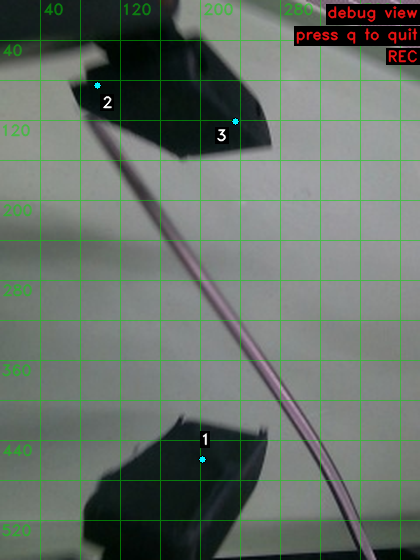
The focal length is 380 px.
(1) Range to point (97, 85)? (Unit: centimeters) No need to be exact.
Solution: 8 centimetres.
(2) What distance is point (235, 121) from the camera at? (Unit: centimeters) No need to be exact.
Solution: 8 centimetres.
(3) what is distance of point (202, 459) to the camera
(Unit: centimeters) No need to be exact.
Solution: 9 centimetres.
